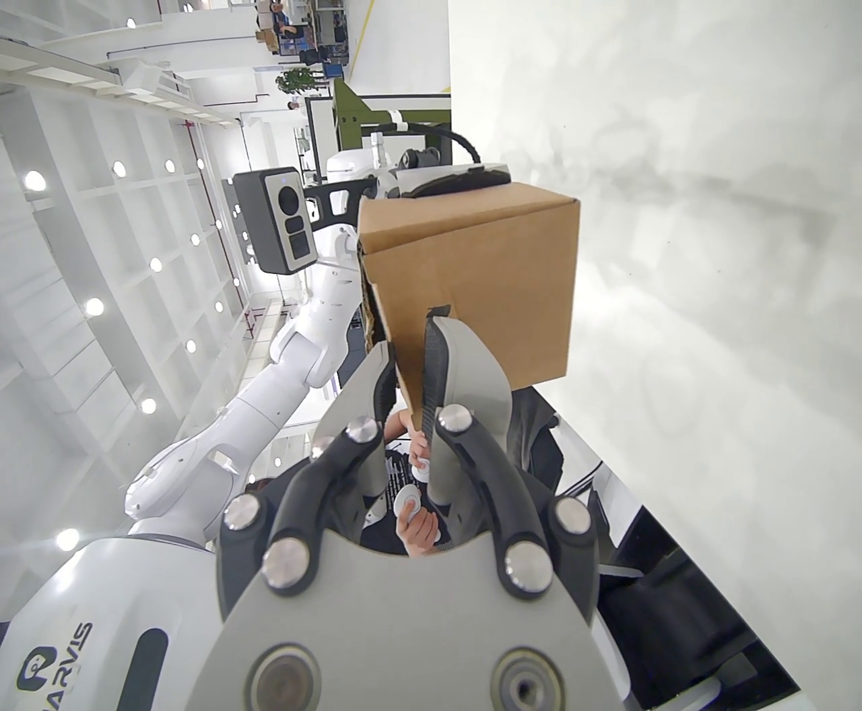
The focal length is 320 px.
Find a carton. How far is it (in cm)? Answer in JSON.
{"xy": [485, 282], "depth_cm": 13.4}
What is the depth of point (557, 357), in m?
0.158
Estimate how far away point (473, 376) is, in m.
0.099
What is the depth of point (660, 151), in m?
0.205
